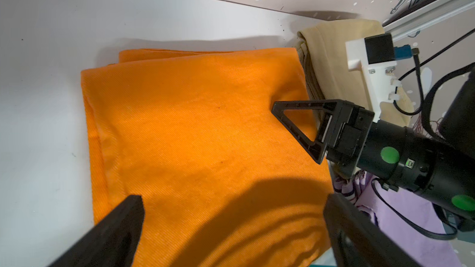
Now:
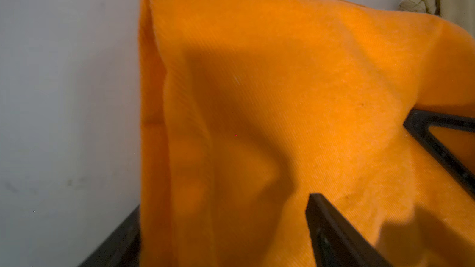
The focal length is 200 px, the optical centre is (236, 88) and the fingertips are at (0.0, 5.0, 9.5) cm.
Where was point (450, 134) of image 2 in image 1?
[297, 113]
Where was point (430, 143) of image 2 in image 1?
[283, 121]
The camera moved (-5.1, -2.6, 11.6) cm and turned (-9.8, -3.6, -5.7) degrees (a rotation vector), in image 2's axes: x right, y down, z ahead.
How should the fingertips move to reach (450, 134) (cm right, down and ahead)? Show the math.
In image 1: (297, 113)
Lens distortion: small
Corrected for the turn = (297, 113) rotated by (9.8, 3.6, 5.7) degrees = (309, 85)
Disparity in x = 309 - 450 = -141 px
Pixels from centre = 309 - 236 = 73 px
Depth = (focal length * move right - pixels from centre * move ahead) / disparity = (200 * (-5.1) - 73 * 11.6) / (-141) = (-1020 - 846.8) / (-141) = -1866.8 / (-141) = 13.2 cm
Right of the camera ≈ 14.2 cm
Down from the camera ≈ 2.9 cm
From the fingertips = (right, down, depth) - fingertips = (14.2, 2.9, 13.2) - (0.0, 5.0, 9.5) = (14.2, -2.1, 3.7) cm
Is that point where the fingertips would close? no
